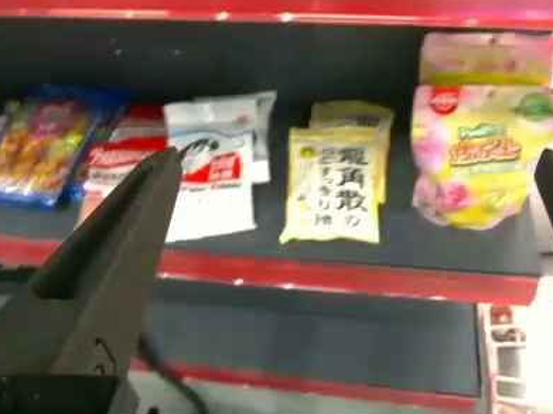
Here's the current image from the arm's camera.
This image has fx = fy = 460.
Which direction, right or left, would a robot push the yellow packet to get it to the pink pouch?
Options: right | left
right
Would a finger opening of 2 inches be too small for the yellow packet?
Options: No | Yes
Yes
